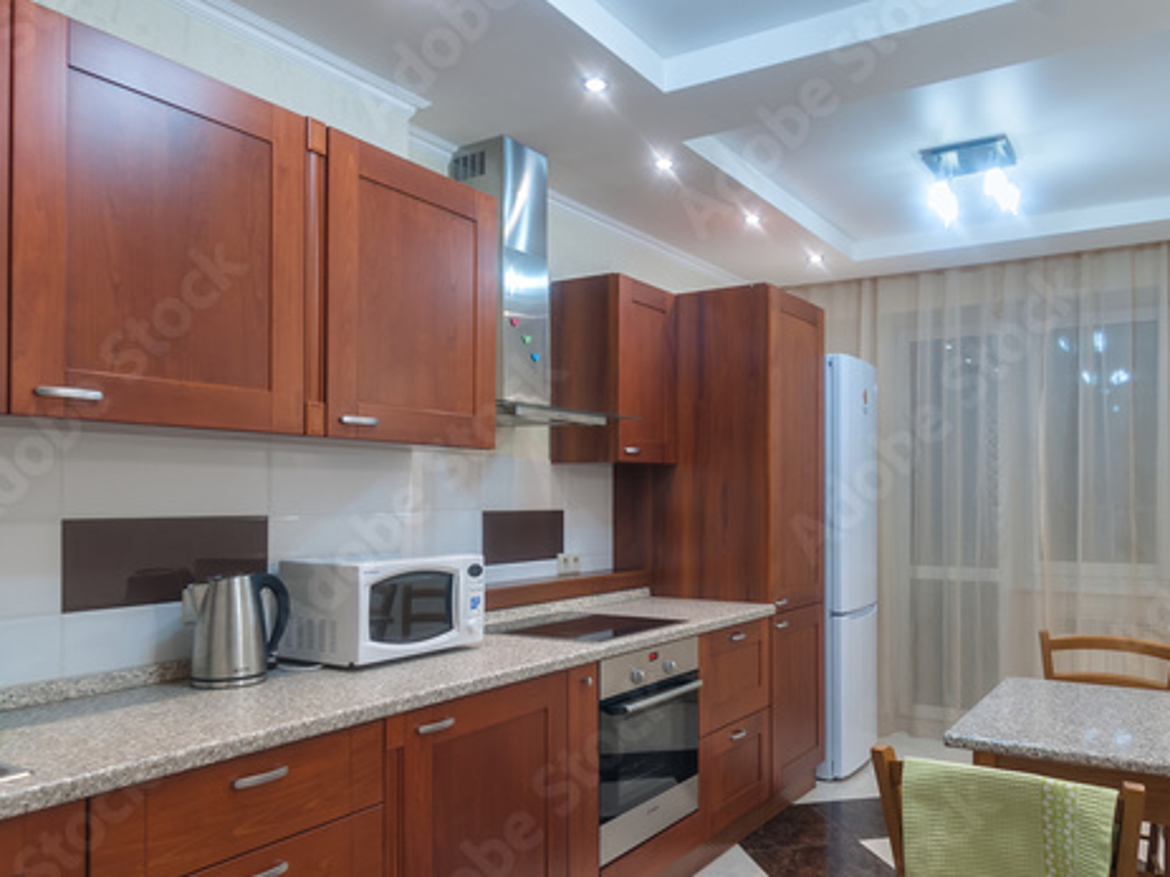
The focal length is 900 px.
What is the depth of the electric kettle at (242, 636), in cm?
218.2
